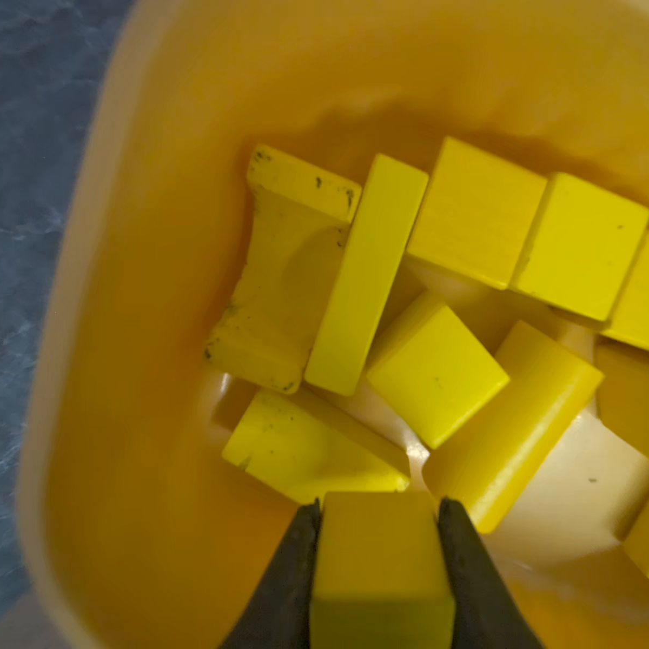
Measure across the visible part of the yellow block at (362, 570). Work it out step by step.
True size ~ 2.5 cm
Endpoints: (316, 570), (445, 570)
Size in the image = 445 - 316 = 129 px
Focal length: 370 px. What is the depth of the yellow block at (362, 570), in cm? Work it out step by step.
Distance from the camera = focal length * true size / size in the image = 370 * 2.5 / 129 = 7.2 cm
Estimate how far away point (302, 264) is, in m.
0.11
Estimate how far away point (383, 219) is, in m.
0.09
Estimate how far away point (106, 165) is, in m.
0.06
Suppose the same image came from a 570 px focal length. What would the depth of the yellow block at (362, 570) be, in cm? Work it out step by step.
Distance from the camera = focal length * true size / size in the image = 570 * 2.5 / 129 = 11.0 cm
